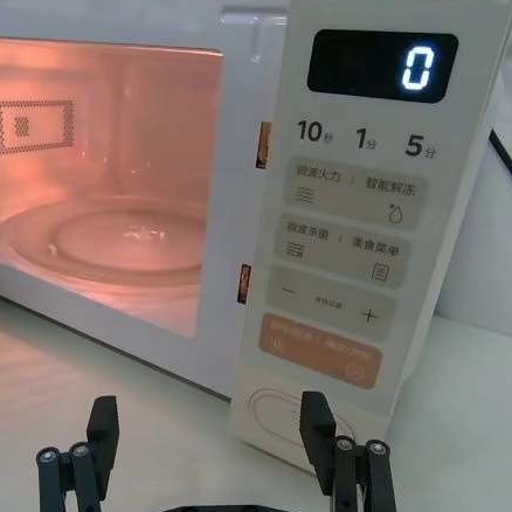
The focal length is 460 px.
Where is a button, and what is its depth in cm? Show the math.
Pixel: (343, 305)
Endpoints: (269, 285), (392, 320)
Size in the image = sqrt((392 - 269)^2 + (320 - 285)^2) = 128 px
Actual size ≈ 5.9 cm
Depth = focal length * actual size / size in the image = 460 * 5.9 / 128 = 21.2 cm
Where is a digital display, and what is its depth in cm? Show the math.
Pixel: (396, 66)
Endpoints: (309, 62), (451, 69)
Size in the image = sqrt((451 - 309)^2 + (69 - 62)^2) = 142 px
Actual size ≈ 5.4 cm
Depth = focal length * actual size / size in the image = 460 * 5.4 / 142 = 17.5 cm
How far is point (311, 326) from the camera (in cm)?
22.8
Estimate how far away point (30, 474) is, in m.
0.26
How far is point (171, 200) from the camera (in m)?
0.62
